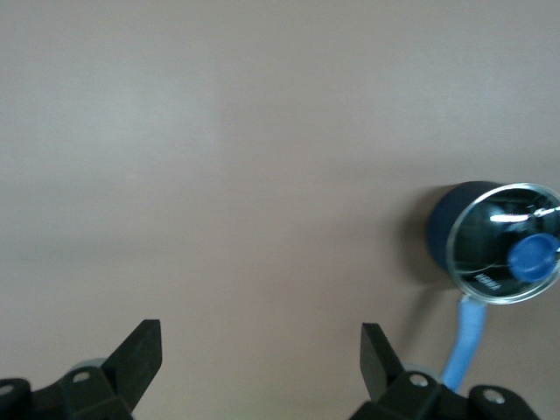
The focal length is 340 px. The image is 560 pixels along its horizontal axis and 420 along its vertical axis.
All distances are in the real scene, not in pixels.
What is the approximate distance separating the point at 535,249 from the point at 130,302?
592 millimetres

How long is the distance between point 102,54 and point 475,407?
0.566 m

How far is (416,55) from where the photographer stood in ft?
1.595

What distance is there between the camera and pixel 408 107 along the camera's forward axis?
50.1 cm

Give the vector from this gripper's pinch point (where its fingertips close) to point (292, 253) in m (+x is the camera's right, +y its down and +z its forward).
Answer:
(0.026, 0.001, 0.381)

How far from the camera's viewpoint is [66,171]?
0.510 m

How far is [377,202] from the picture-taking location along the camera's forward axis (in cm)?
53.0

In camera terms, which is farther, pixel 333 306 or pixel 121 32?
pixel 333 306

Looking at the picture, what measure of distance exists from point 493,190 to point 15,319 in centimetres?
76.3

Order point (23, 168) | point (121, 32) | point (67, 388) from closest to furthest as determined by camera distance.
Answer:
1. point (67, 388)
2. point (121, 32)
3. point (23, 168)

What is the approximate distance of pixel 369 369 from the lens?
13.8 centimetres

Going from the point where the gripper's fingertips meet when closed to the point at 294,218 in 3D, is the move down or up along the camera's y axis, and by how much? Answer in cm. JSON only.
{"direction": "up", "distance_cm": 5.5}

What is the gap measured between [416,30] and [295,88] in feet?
0.626

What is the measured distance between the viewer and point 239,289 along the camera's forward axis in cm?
55.7

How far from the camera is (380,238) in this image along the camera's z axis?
543 mm

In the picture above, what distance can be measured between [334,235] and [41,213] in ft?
1.510

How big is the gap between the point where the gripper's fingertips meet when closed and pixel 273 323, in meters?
0.425

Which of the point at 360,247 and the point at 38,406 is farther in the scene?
the point at 360,247

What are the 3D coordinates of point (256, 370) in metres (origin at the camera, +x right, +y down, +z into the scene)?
(-0.045, 0.274, 0.590)

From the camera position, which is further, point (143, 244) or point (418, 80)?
point (143, 244)

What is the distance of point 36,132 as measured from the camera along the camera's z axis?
0.498 meters

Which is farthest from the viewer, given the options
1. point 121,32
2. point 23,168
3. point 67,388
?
point 23,168

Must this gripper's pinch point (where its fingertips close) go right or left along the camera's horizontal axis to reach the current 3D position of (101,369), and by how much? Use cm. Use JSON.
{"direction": "left", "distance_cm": 4.9}

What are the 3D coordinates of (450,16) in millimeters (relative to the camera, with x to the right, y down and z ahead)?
(237, -280, 476)

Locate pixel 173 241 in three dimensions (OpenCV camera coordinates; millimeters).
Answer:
(-173, 45, 537)

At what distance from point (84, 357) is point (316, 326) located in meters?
0.402

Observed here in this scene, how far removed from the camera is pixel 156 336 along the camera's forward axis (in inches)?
5.73
